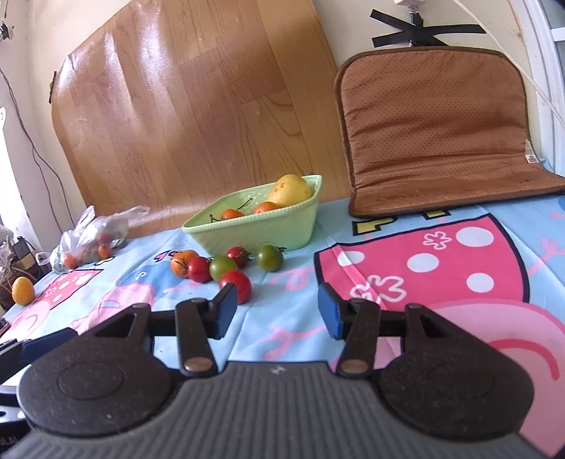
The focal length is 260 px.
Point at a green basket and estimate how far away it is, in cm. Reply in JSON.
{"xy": [287, 227], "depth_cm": 27.7}
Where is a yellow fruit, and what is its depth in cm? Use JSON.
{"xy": [291, 188], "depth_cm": 35.7}
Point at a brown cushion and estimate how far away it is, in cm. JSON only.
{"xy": [434, 123], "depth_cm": 34.8}
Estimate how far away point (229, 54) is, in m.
0.373
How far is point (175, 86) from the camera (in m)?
0.425
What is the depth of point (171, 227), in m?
0.550
